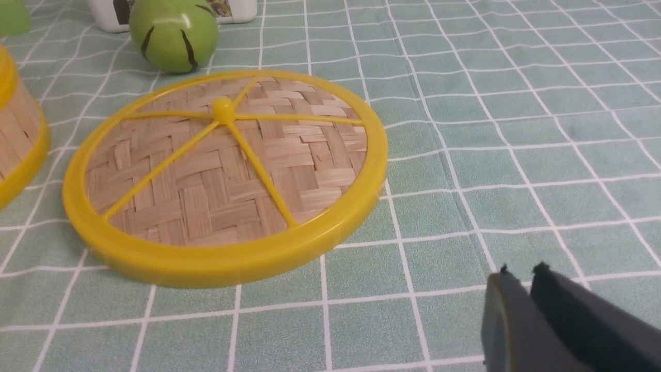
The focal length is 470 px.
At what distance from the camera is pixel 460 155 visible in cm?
34.4

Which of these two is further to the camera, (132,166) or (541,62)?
(541,62)

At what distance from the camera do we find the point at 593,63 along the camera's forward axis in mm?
436

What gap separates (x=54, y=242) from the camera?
0.970 feet

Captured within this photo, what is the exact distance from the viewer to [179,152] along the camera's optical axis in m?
0.31

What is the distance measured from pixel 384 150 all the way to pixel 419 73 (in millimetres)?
143

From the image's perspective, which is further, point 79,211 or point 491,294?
point 79,211

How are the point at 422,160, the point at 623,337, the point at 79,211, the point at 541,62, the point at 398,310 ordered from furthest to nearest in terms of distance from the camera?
the point at 541,62, the point at 422,160, the point at 79,211, the point at 398,310, the point at 623,337

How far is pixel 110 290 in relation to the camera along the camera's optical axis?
26.8cm

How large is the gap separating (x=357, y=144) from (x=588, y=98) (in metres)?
0.21

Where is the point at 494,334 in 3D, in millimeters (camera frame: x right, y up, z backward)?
(30, -27, -90)

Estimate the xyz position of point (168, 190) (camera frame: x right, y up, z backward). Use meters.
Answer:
(-0.106, 0.002, -0.288)

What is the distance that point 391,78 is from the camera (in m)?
0.43

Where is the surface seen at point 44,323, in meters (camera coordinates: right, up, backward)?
(-0.160, -0.070, -0.254)

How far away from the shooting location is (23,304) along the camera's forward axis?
10.36 inches

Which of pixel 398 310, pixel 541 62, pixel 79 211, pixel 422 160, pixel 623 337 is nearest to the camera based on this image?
pixel 623 337

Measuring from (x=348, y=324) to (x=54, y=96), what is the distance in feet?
1.19

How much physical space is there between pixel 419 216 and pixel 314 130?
0.09 meters

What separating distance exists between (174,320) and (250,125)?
138 millimetres

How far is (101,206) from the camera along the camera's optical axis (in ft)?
0.95

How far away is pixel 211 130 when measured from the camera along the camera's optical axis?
0.32 metres

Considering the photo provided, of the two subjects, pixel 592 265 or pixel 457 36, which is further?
pixel 457 36

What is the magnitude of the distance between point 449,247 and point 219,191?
143 millimetres
